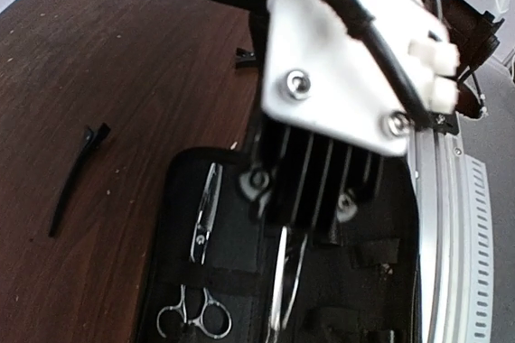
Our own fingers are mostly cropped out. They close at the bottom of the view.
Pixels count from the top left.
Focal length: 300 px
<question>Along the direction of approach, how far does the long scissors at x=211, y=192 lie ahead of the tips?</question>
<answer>~16.4 centimeters</answer>
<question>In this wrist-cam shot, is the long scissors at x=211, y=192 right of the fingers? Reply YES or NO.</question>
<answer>NO</answer>
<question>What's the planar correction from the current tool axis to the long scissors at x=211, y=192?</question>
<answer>left: 3.8 centimeters and down: 2.6 centimeters</answer>
